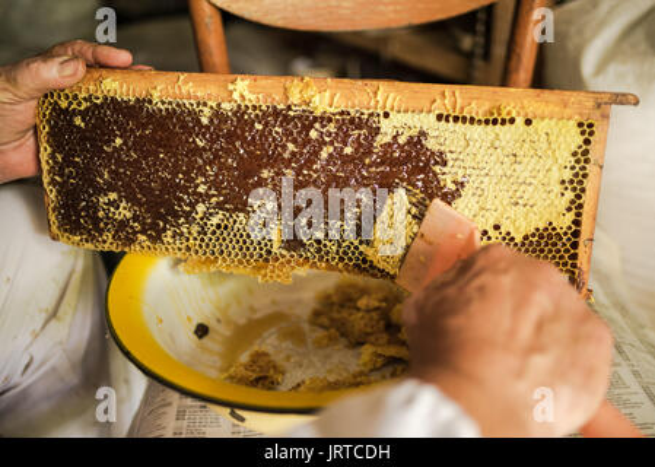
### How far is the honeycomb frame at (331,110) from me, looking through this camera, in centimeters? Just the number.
48.2

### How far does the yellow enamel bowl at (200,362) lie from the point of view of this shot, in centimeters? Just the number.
54.0

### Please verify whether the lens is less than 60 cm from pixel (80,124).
yes

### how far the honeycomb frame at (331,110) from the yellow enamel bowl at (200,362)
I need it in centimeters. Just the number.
23.2

